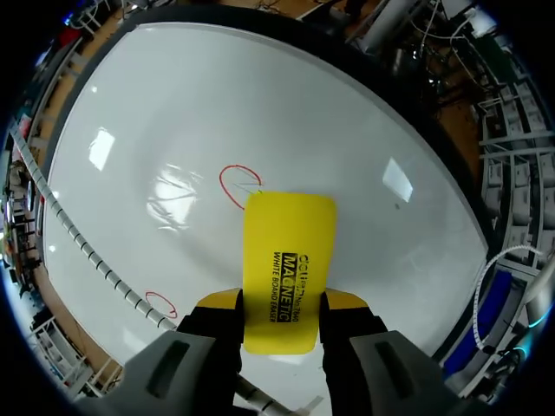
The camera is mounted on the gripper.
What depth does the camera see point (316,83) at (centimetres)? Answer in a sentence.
It's 15 cm away.

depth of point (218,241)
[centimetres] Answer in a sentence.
It's about 15 cm away.

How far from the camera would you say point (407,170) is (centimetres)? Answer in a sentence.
That's 16 cm.

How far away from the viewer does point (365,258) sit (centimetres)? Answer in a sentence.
Its depth is about 16 cm.

